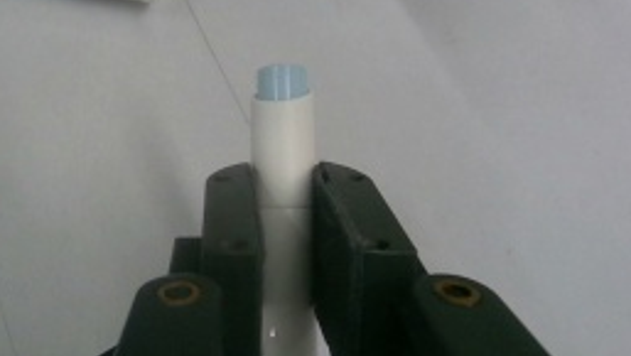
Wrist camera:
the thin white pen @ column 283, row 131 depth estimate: 9.6cm
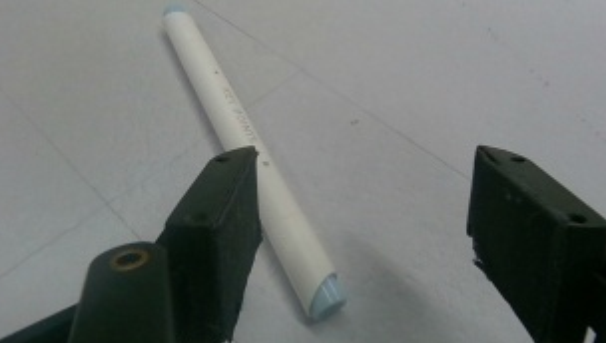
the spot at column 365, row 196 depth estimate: 14.7cm
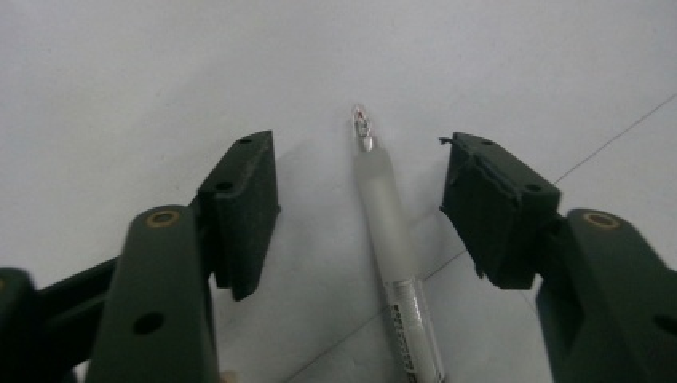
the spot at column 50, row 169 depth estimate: 10.9cm
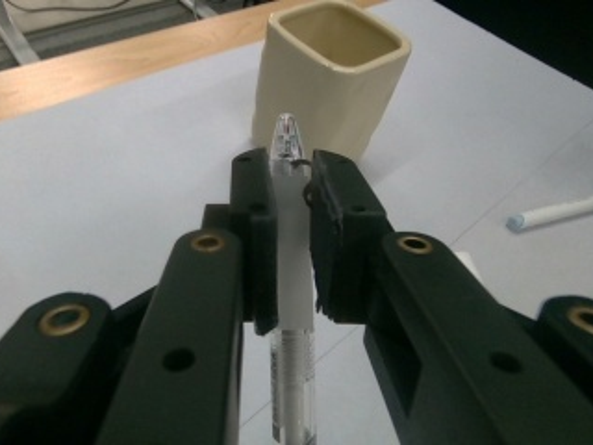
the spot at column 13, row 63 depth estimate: 125.2cm
